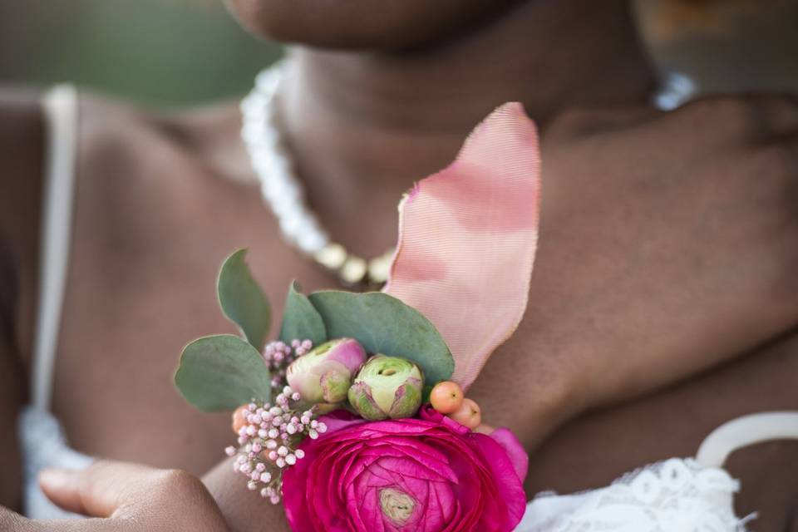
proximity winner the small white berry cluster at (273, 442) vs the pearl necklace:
small white berry cluster
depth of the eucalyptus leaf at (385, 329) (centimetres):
36.5
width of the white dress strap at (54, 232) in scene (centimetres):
1.0
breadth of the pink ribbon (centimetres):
3.8
